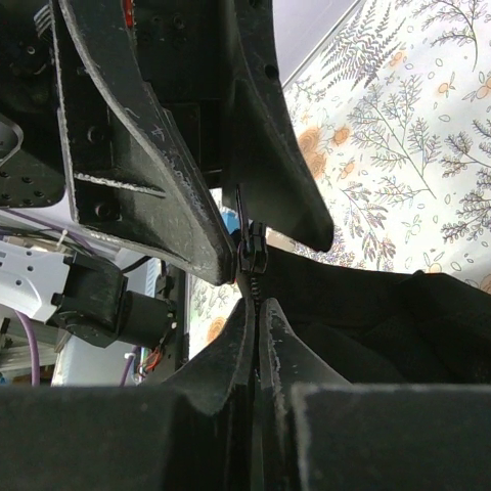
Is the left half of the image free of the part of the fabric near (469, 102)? yes
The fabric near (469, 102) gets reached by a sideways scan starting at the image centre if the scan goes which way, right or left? right
